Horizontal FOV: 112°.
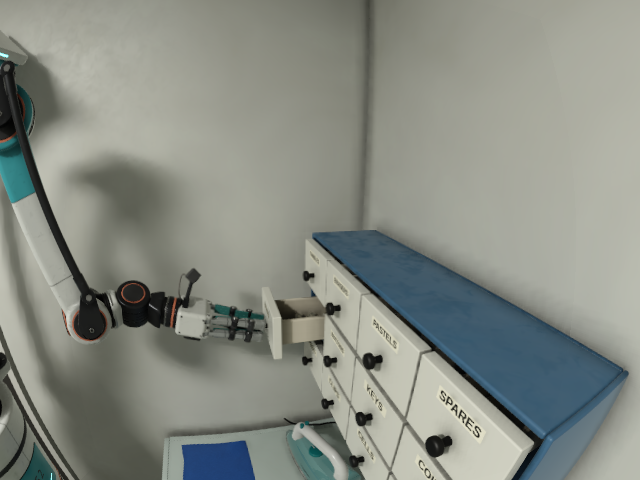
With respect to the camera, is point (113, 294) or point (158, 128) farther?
point (158, 128)

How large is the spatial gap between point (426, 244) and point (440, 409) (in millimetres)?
359

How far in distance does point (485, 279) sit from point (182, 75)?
2.373 feet

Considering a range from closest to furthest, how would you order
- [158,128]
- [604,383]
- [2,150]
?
[604,383], [2,150], [158,128]

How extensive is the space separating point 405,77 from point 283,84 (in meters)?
0.28

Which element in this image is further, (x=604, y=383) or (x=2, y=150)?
(x=2, y=150)

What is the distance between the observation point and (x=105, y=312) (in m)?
0.49

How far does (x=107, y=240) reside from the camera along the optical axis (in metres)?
0.66

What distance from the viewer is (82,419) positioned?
2.436ft

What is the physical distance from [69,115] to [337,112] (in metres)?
0.65

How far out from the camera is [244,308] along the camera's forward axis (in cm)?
81.3

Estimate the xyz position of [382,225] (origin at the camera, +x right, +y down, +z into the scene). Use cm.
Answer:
(14.4, -3.4, 74.4)

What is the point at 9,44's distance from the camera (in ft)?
1.24

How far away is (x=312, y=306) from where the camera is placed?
73.0 cm

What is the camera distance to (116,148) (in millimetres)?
620

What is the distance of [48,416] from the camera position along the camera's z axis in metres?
0.70

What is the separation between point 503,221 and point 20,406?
1413 millimetres

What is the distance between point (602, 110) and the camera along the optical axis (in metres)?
0.23

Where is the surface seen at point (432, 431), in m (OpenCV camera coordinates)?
(0.113, 0.193, 0.276)

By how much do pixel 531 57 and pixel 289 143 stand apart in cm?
55.0

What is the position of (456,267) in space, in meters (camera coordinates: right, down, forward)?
(0.223, 0.045, 0.500)

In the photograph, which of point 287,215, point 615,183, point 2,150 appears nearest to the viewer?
point 615,183

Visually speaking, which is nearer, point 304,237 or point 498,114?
point 498,114
